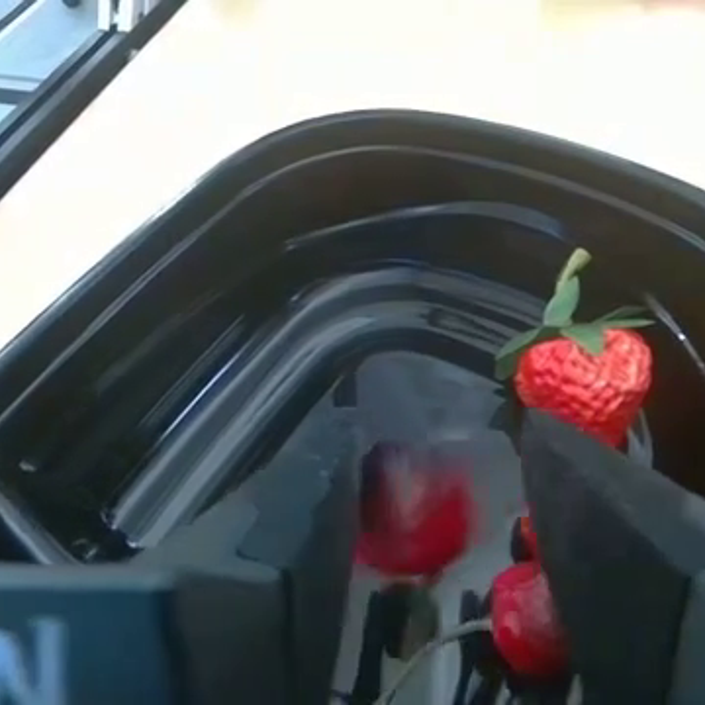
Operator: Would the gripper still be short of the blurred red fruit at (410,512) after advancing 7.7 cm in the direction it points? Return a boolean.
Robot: False
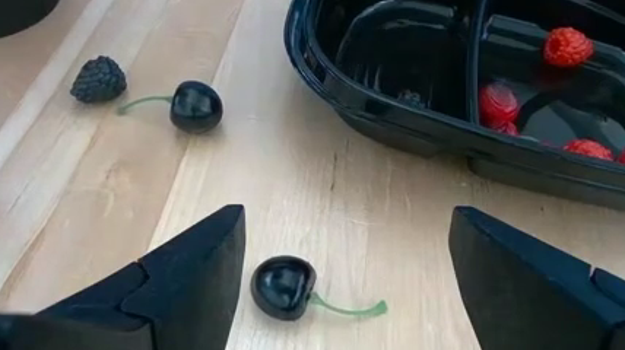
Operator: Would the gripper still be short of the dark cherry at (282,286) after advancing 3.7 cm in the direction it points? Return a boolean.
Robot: True
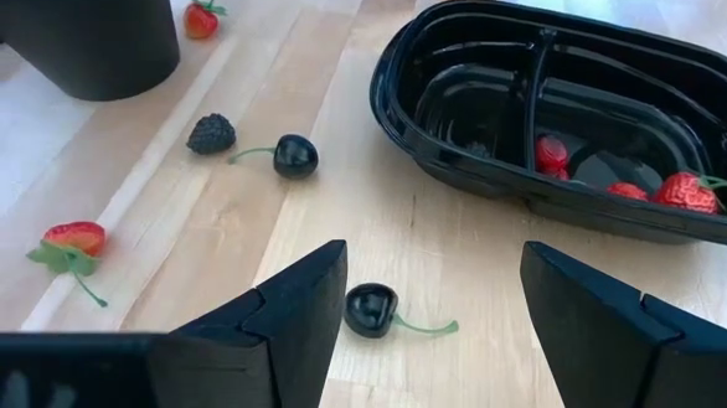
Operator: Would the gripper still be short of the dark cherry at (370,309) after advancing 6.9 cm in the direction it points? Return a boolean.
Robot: False
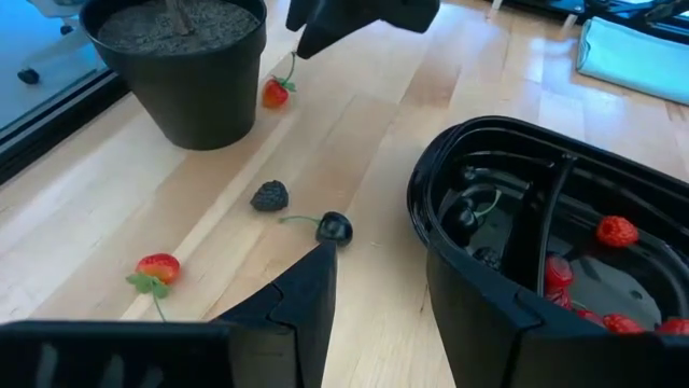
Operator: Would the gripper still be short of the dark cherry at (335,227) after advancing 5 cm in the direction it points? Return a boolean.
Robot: True
